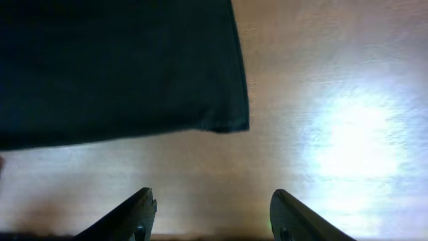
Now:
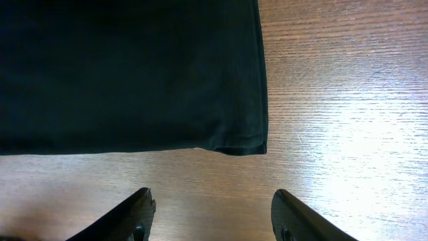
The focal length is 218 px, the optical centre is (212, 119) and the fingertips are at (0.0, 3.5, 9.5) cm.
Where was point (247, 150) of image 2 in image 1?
[233, 128]
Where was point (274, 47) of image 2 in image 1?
[248, 44]
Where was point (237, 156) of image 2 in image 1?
[224, 135]
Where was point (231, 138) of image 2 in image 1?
[219, 119]
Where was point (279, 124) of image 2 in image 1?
[257, 105]
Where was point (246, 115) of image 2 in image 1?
[231, 99]
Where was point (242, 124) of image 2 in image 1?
[228, 106]
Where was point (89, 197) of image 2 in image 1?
[98, 185]
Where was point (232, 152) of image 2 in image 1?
[221, 131]
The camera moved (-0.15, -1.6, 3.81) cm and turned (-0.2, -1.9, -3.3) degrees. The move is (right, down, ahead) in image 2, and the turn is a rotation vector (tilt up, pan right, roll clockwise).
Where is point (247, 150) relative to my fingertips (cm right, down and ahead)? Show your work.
Same point in image 1: (233, 128)
Lens distortion: small
Corrected for the turn = (233, 128) rotated by (0.2, 1.9, 3.3) degrees = (240, 129)
Shift in y = 129 - 150 = -21 px
Pixels from centre = 129 - 119 = 10 px
Depth = (focal length × move down - pixels from centre × move ahead) / shift = (218 × (-1.6) - 10 × 3.81) / (-21) = (-348.8 - 38.1) / (-21) = -386.9 / (-21) = 18.4 cm
Right of the camera = (x - centre x) × depth / focal length = (247 - 212) × 18.4 / 218 = 3.0 cm
Down from the camera = (y - centre y) × depth / focal length = (150 - 119) × 18.4 / 218 = 2.6 cm
Offset = (right, down, depth) - fingertips = (3.0, 2.6, 18.4) - (0.0, 3.5, 9.5) = (3.0, -0.9, 8.9) cm
Is that point where the fingertips would close? no
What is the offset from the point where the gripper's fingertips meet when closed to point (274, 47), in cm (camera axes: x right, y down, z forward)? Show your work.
Same point in image 1: (248, 44)
Lens distortion: small
Corrected for the turn = (248, 44) rotated by (0.2, 1.9, 3.3) degrees = (260, 45)
Shift in x = 260 - 274 = -14 px
Pixels from centre = 260 - 212 = 48 px
Depth = (focal length × move right - pixels from centre × move ahead) / shift = (218 × (-0.15) - 48 × 3.81) / (-14) = (-32.7 - 182.88) / (-14) = -215.58 / (-14) = 15.4 cm
Right of the camera = (x - centre x) × depth / focal length = (274 - 212) × 15.4 / 218 = 4.4 cm
Down from the camera = (y - centre y) × depth / focal length = (47 - 119) × 15.4 / 218 = -5.1 cm
Offset = (right, down, depth) - fingertips = (4.4, -5.1, 15.4) - (0.0, 3.5, 9.5) = (4.4, -8.6, 5.9) cm
Is that point where the fingertips would close? no
